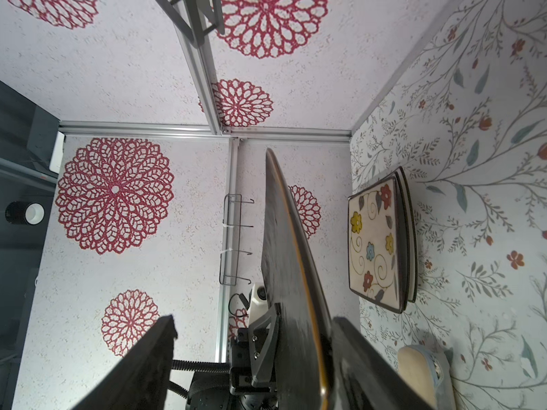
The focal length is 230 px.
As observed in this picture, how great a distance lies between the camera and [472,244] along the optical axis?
0.32m

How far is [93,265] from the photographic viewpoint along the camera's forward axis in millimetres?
645

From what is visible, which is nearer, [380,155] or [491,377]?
[491,377]

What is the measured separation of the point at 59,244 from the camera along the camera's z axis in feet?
2.12

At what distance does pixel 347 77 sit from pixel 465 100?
0.27 meters

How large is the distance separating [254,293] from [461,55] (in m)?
0.44

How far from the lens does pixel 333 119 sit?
0.69 metres

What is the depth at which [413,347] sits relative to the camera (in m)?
0.38

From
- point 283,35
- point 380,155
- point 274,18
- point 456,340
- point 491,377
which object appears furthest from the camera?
point 380,155

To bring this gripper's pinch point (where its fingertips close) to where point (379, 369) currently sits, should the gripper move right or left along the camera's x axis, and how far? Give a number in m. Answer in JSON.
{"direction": "right", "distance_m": 0.040}

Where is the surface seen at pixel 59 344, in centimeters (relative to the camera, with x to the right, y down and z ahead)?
(-60.8, 37.0, 60.0)

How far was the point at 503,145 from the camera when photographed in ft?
0.92

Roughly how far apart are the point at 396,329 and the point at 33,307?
3.100ft

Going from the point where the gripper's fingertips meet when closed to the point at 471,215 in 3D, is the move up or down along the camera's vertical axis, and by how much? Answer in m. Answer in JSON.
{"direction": "up", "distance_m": 0.036}

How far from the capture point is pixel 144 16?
0.38m

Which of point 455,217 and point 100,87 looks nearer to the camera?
point 455,217

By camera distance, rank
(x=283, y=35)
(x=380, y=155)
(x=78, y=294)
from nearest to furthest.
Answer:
(x=283, y=35) → (x=380, y=155) → (x=78, y=294)

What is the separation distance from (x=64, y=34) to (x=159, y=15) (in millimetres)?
206

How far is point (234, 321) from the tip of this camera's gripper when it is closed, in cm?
62.9

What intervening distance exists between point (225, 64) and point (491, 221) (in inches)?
20.23

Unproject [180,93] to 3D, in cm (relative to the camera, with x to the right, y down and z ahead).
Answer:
(-24.8, -27.5, 57.7)

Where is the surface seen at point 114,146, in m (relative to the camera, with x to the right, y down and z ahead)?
(-0.534, -0.183, 0.715)

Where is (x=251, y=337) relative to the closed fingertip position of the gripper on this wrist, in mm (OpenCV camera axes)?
(-21, 116, 211)

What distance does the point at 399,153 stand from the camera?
1.549 feet

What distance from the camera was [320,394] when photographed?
8.8 cm

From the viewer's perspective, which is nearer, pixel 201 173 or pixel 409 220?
pixel 409 220

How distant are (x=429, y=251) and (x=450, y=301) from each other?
0.07 metres
